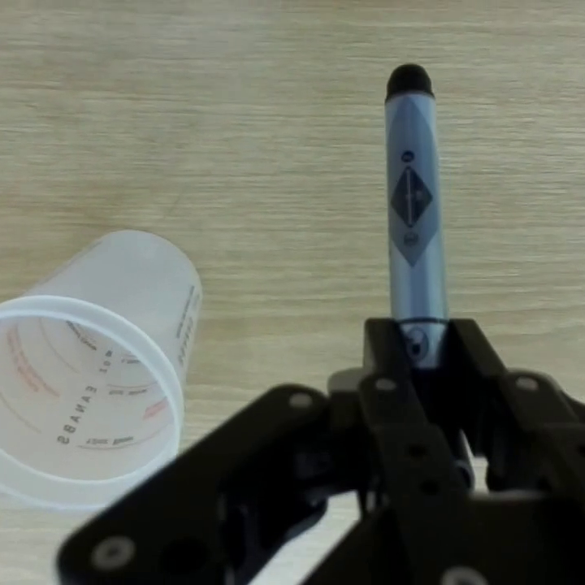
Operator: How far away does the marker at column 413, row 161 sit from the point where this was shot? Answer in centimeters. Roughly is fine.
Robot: 17 cm.
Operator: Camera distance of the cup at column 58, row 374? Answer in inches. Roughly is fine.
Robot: 11 in.
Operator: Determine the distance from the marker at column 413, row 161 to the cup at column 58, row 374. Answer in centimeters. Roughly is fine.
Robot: 19 cm.
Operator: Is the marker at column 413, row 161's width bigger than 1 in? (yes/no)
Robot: No.
